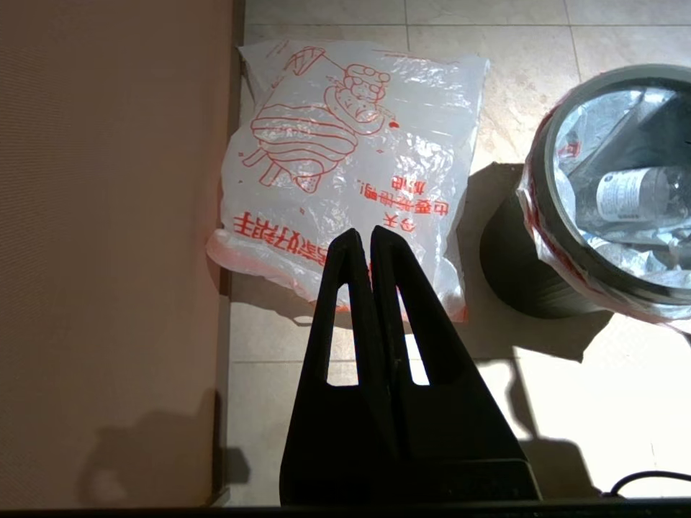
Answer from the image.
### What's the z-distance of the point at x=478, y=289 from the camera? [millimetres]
770

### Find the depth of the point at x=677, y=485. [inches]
27.3

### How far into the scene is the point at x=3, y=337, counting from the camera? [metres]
0.221

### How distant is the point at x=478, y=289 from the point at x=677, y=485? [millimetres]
389

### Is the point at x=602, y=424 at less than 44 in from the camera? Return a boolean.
true

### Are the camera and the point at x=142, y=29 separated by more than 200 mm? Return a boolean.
true

